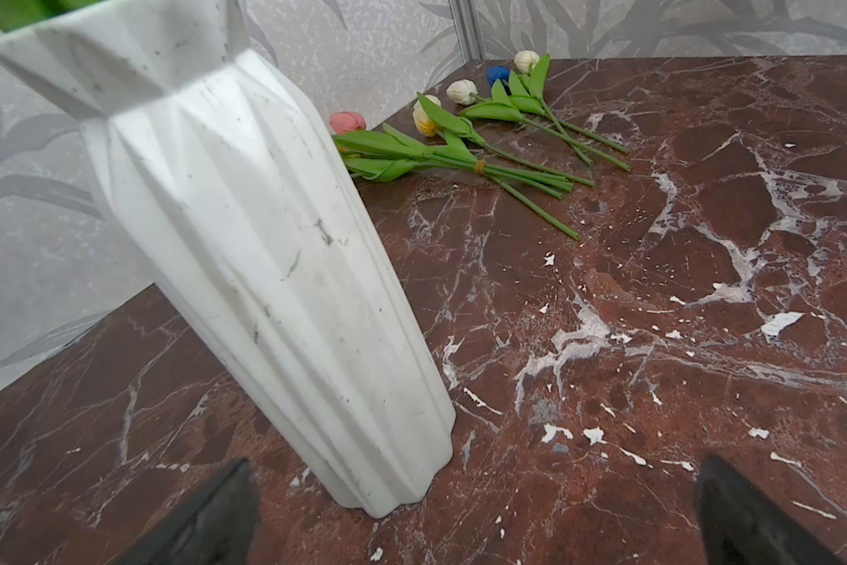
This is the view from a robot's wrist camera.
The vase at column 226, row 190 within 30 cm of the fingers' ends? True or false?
true
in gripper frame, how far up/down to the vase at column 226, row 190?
3.4 cm up
